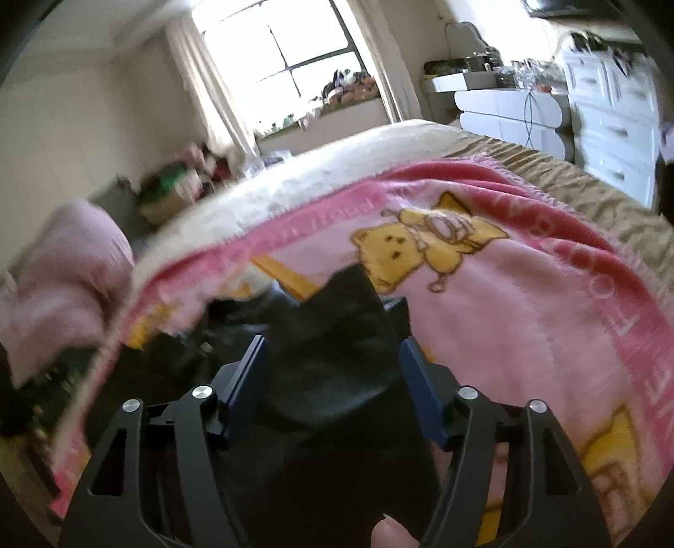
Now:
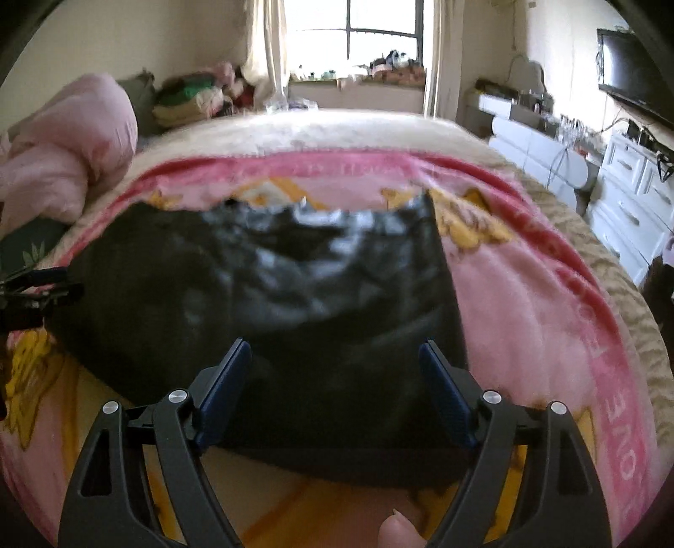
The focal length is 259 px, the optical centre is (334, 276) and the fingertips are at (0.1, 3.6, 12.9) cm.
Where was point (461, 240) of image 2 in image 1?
[441, 263]
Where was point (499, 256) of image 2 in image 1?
[486, 265]
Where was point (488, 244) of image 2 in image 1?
[471, 254]
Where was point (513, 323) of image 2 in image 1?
[513, 348]
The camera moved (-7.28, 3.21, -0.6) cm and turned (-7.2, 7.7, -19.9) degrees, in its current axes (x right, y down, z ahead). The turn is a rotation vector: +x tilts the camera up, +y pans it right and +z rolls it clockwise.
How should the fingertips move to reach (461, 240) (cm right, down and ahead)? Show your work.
Match in image 1: (441, 263)
Lens distortion: too large to triangulate
Depth by eye ≈ 30.2 cm
Right of the camera ≈ 16.2 cm
Down from the camera ≈ -4.6 cm
Offset = (right, down, depth) - fingertips = (16.2, -4.6, 30.2) - (0.1, 3.6, 12.9) = (16.1, -8.2, 17.3) cm
Would closing now pinch that exact spot? no
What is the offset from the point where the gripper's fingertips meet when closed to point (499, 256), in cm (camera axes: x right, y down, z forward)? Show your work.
Match in image 1: (486, 265)
Lens distortion: too large to triangulate
Depth by eye ≈ 27.3 cm
Right of the camera ≈ 20.4 cm
Down from the camera ≈ -2.4 cm
Offset = (right, down, depth) - fingertips = (20.4, -2.4, 27.3) - (0.1, 3.6, 12.9) = (20.3, -6.0, 14.4) cm
Would closing now pinch that exact spot? no
